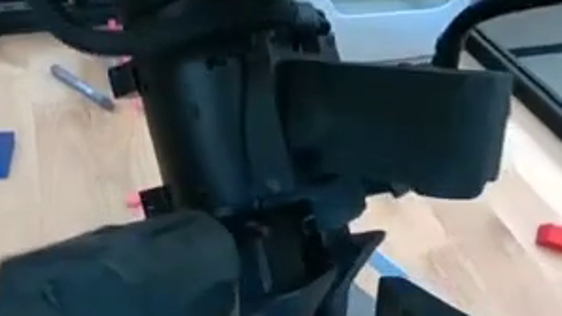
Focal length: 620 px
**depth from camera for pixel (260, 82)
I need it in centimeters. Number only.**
17.8

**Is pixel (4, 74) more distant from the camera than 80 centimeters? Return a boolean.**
False

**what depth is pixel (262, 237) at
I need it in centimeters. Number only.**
17.0

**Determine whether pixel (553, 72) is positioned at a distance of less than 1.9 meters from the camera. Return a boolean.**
False

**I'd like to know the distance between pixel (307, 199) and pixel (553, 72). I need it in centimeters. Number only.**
240.9

